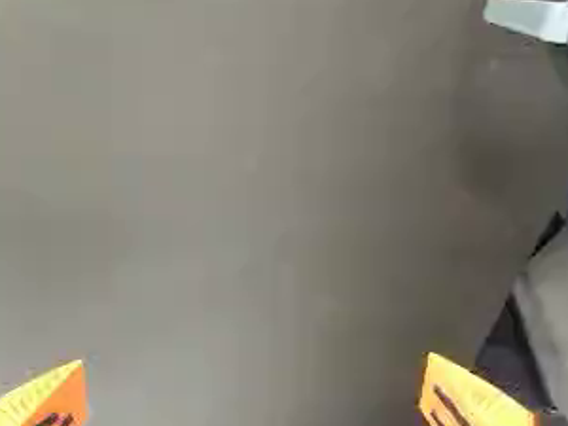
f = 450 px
Operator: Estimate, in the real 3D scene, the distance from point [493, 247] to point [366, 417]. (in metres)
Robot: 0.309 meters
Operator: What is the distance between the camera and point [366, 417]? (in metres)
Robot: 0.643 meters
Operator: Could you estimate how far point [266, 341] is from the camera? (in metres)
Robot: 0.474 meters
Operator: Say the depth of point [493, 247]. (in metres)
Robot: 0.518 meters
